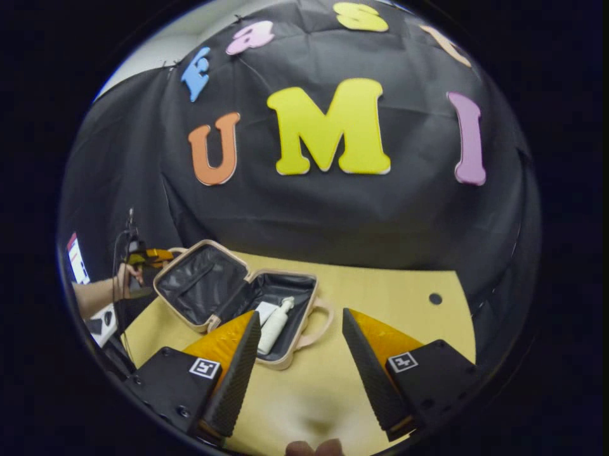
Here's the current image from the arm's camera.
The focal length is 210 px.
hey which is further back, the point at (431, 243) or the beige suitcase at pixel (285, 362)
Return JSON.
=> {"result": "point at (431, 243)"}
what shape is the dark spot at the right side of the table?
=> round, like a small disc
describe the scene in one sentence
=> A fisheye view from a gripper over a light wooden table with a small open case holding a white bottle, in front of a black cloth backdrop with colourful letters on it, and a hand holding another device at the left.
Camera-to-point at (284, 119) range? [centimeters] No need to be exact. Return JSON.
=> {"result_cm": 61}
How far is the wooden table at pixel (399, 298) located from the point at (284, 119)? [centimeters] No need to be exact. Return JSON.
=> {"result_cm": 75}
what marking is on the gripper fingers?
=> Each finger has a square black and white fiducial-style tag on it.
Estimate the camera's range to the wooden table at pixel (399, 298). [centimeters] No need to be exact. Return JSON.
=> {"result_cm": 58}
